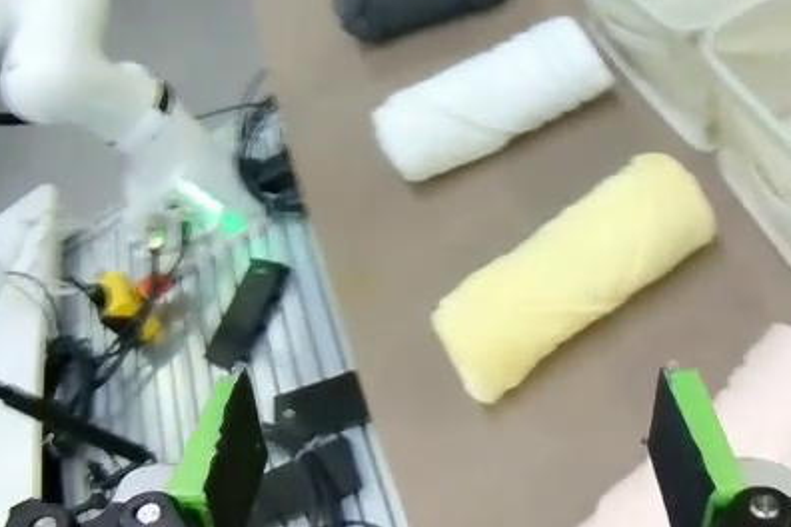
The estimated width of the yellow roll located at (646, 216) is 7.9 cm.
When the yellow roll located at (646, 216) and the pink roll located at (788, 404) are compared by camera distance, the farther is the yellow roll.
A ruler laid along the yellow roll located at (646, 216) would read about 21.9 cm.
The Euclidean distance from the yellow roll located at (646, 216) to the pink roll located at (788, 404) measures 17.1 cm.
